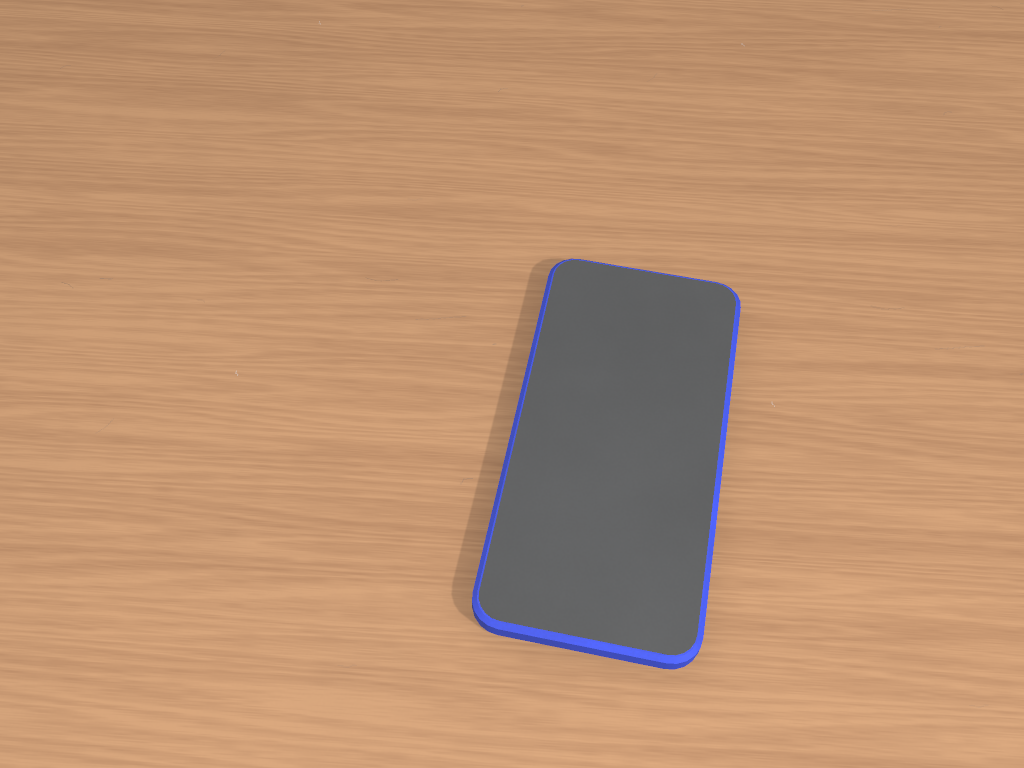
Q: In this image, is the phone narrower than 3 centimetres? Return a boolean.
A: False
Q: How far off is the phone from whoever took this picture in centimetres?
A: 34.7 centimetres.
